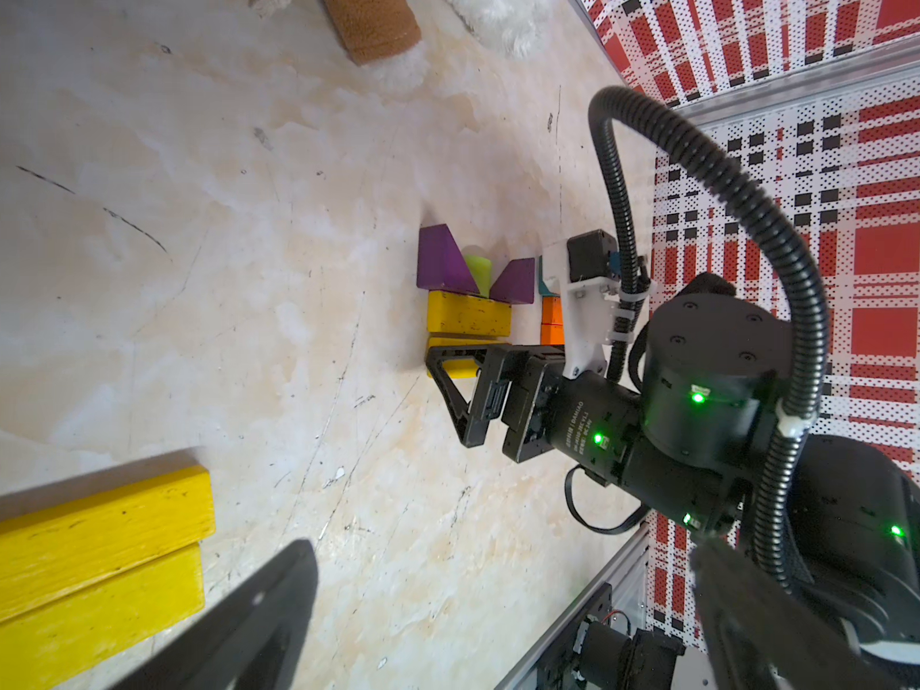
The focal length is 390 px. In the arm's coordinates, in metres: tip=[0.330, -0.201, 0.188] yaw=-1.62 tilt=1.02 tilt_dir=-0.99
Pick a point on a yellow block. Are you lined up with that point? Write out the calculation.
Yellow block: at (467, 314)
Where the gripper would land, going straight down: (235, 458)
Error right in the image ≈ 0.153 m
Error up in the image ≈ 0.083 m
Image right, in the arm's axes = (cos(yaw), sin(yaw)) = (cos(-1.62), sin(-1.62)) = (-0.049, -0.999)
Image up, in the arm's axes = (-sin(yaw), cos(yaw)) = (0.999, -0.049)
Move = error right × image right + error up × image up = 0.153 × (-0.049, -0.999) + 0.083 × (0.999, -0.049) = (0.075, -0.157) m
Goal = tip + move = (0.330, -0.201) + (0.075, -0.157) = (0.405, -0.358) m
Distance to move = √(0.075² + (-0.157)²) = 0.174 m
Lined up (within 0.02 m)? 0.174 ≥ 0.02, so no
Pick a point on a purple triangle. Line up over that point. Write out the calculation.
Purple triangle: at (441, 263)
Where the gripper would land, going straight down: (235, 458)
Error right in the image ≈ 0.113 m
Error up in the image ≈ 0.112 m
Image right, in the arm's axes = (cos(yaw), sin(yaw)) = (cos(-1.62), sin(-1.62)) = (-0.049, -0.999)
Image up, in the arm's axes = (-sin(yaw), cos(yaw)) = (0.999, -0.049)
Move = error right × image right + error up × image up = 0.113 × (-0.049, -0.999) + 0.112 × (0.999, -0.049) = (0.106, -0.118) m
Goal = tip + move = (0.330, -0.201) + (0.106, -0.118) = (0.436, -0.319) m
Distance to move = √(0.106² + (-0.118)²) = 0.159 m
Lined up already (within 0.02 m)? 0.159 ≥ 0.02, so no
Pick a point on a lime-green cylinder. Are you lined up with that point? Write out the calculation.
Lime-green cylinder: at (479, 277)
Where the gripper would land, going straight down: (235, 458)
Error right in the image ≈ 0.164 m
Error up in the image ≈ 0.112 m
Image right, in the arm's axes = (cos(yaw), sin(yaw)) = (cos(-1.62), sin(-1.62)) = (-0.049, -0.999)
Image up, in the arm's axes = (-sin(yaw), cos(yaw)) = (0.999, -0.049)
Move = error right × image right + error up × image up = 0.164 × (-0.049, -0.999) + 0.112 × (0.999, -0.049) = (0.104, -0.169) m
Goal = tip + move = (0.330, -0.201) + (0.104, -0.169) = (0.434, -0.370) m
Distance to move = √(0.104² + (-0.169)²) = 0.198 m
Lined up (within 0.02 m)? 0.198 ≥ 0.02, so no
